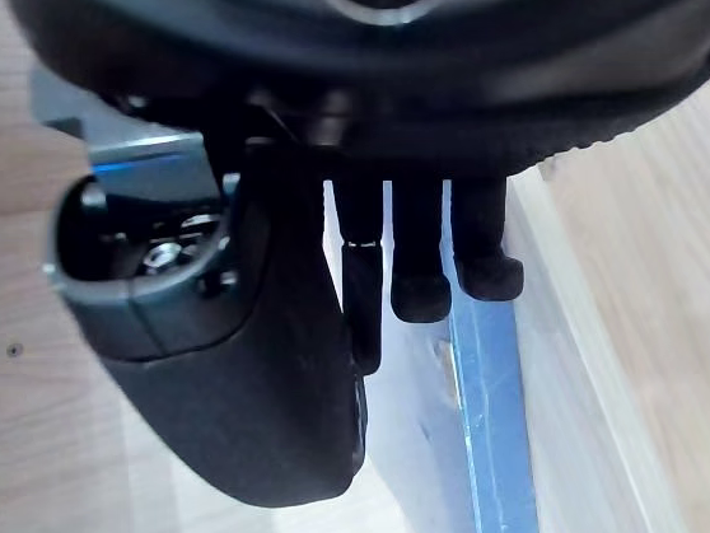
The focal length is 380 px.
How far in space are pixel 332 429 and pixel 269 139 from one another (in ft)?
0.194

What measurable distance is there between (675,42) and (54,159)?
1.580 ft

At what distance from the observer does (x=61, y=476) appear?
1.177 ft

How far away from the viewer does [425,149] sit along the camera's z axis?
64mm

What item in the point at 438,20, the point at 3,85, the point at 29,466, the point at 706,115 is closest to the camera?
the point at 438,20

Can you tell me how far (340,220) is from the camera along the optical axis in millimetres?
132

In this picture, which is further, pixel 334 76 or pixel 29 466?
pixel 29 466

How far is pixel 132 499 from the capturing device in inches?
14.46

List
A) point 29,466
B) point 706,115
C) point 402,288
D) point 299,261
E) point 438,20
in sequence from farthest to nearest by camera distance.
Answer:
point 706,115, point 29,466, point 402,288, point 299,261, point 438,20

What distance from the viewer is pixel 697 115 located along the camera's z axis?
43.5 centimetres

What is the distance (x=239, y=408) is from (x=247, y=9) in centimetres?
5.3

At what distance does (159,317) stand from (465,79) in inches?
1.76

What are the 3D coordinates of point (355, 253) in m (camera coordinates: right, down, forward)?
(0.000, -0.004, 0.132)

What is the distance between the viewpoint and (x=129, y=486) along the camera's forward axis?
0.370 metres

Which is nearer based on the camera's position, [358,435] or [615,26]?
[615,26]

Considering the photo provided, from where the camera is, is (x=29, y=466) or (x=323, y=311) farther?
(x=29, y=466)

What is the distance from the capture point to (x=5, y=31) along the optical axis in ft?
0.854

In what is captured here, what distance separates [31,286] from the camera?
413 millimetres

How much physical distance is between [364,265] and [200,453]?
3.08 inches

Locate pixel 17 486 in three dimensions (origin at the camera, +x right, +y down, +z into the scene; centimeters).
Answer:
(-31.0, 20.2, 34.5)

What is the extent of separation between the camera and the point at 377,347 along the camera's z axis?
0.438ft

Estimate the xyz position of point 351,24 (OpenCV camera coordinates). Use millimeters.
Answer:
(0, -24, 39)

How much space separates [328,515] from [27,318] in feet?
1.237
